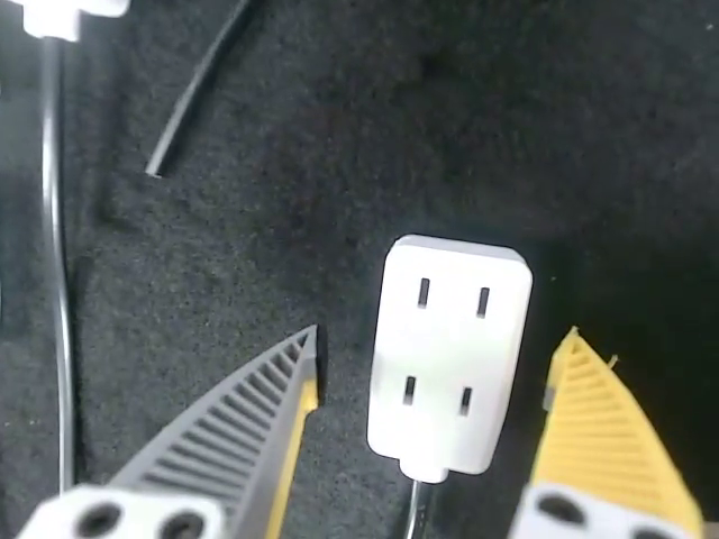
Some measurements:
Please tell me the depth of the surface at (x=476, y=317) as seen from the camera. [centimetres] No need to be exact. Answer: about 11 centimetres
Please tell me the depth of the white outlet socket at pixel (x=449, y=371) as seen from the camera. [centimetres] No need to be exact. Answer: about 11 centimetres
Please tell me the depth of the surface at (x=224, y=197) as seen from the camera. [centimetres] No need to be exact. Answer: about 13 centimetres
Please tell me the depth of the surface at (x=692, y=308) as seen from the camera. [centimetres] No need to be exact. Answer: about 11 centimetres
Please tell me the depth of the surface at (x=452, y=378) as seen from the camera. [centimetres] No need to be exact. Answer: about 11 centimetres
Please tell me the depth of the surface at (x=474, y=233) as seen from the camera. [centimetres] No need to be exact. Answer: about 12 centimetres
